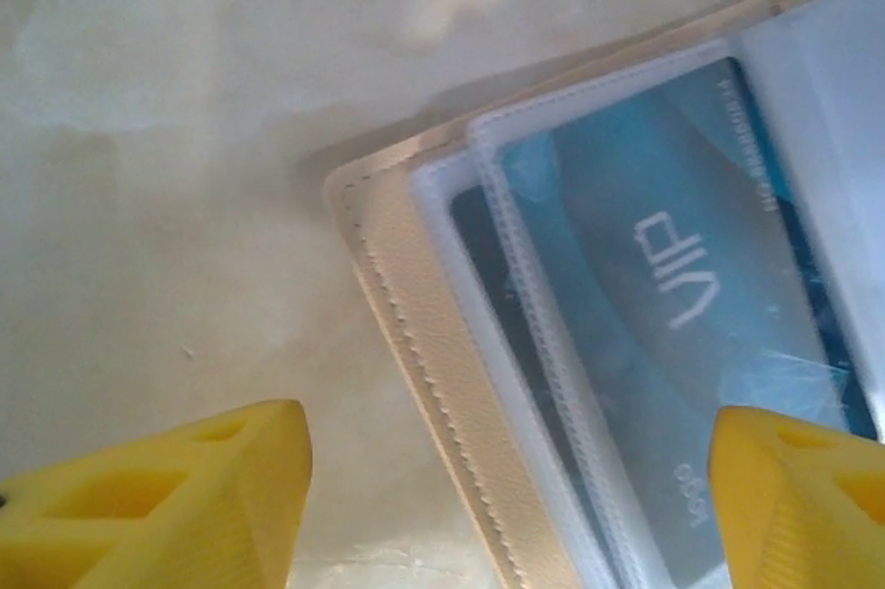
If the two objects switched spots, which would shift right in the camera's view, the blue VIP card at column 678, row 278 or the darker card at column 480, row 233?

the darker card

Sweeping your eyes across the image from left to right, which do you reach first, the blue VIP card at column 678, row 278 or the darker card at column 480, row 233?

the darker card

